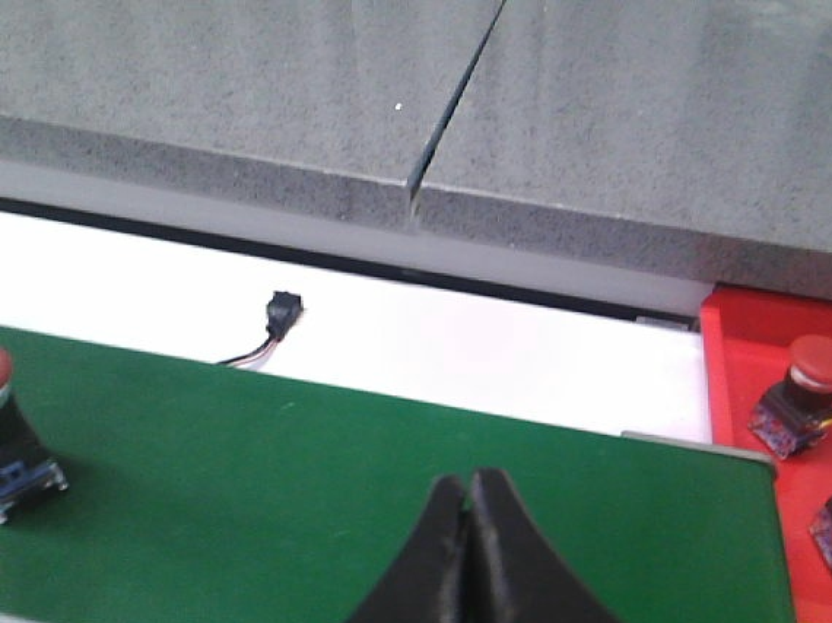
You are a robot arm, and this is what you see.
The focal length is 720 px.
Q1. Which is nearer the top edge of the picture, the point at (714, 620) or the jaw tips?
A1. The jaw tips.

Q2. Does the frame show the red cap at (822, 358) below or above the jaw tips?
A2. Above.

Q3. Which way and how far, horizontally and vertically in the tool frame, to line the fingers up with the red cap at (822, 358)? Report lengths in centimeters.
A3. 19.9 centimetres right and 8.6 centimetres down.

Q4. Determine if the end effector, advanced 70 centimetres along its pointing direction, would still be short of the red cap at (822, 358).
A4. No.

